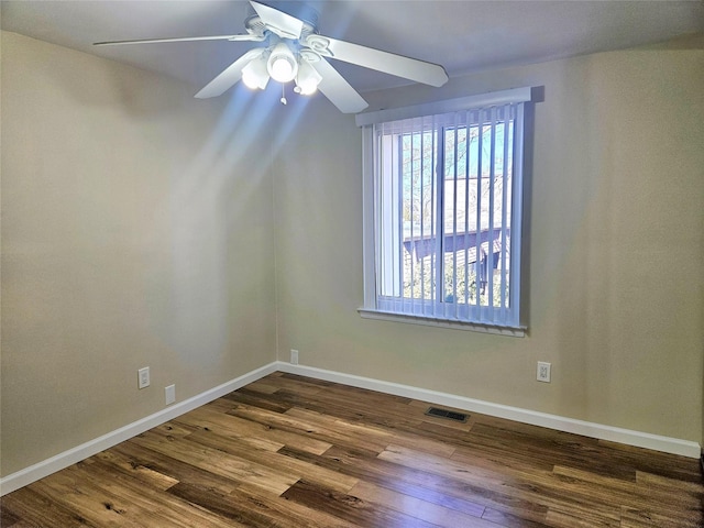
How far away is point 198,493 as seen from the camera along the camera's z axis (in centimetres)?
213

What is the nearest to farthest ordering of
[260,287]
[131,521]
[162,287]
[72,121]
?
1. [131,521]
2. [72,121]
3. [162,287]
4. [260,287]

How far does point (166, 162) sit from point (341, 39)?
53.5 inches

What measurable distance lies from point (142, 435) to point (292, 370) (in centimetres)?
130

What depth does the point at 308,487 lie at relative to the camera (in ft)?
7.09

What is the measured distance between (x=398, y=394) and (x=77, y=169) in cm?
248

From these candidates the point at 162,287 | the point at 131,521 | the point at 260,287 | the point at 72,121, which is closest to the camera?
the point at 131,521

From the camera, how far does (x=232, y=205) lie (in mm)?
3311

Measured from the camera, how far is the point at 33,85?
2168 millimetres

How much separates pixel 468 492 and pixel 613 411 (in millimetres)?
1084

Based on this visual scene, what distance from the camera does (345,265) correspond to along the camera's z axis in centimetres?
342

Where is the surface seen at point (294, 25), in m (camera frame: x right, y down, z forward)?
(-0.21, -0.85, 1.59)

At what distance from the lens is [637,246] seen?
2436mm

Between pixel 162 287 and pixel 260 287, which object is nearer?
pixel 162 287

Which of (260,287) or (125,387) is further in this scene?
(260,287)

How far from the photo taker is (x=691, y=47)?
225 cm

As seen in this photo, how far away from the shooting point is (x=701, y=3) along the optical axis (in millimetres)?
1891

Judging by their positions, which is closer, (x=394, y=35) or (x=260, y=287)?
(x=394, y=35)

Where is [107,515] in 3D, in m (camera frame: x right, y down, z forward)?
(-1.08, 1.11, 1.97)

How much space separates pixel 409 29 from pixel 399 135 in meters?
0.95

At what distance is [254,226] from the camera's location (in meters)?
3.53

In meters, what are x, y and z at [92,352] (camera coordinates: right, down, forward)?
(-1.44, 0.49, 2.47)

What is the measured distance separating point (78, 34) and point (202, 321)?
1816mm
